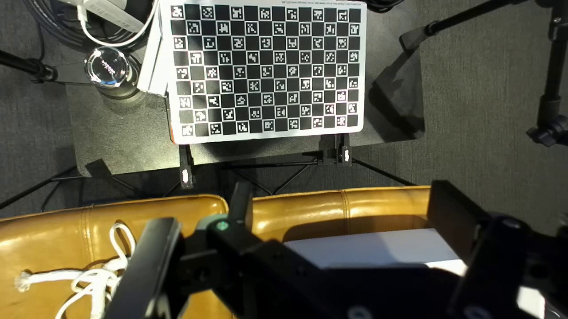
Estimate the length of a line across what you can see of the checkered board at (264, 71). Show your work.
Actual span ≈ 29.9 cm
Edge pixels: (167, 71), (364, 71)
Span in pixels = 364 - 167 = 197 px
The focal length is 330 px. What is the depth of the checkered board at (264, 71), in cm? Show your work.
Depth = focal length × actual span / span in pixels = 330 × 29.9 / 197 = 50.1 cm
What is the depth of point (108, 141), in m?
0.503
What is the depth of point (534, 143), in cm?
164.2
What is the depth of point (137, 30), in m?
0.487
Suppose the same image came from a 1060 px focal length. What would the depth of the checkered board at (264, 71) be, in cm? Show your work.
Depth = focal length × actual span / span in pixels = 1060 × 29.9 / 197 = 160.9 cm
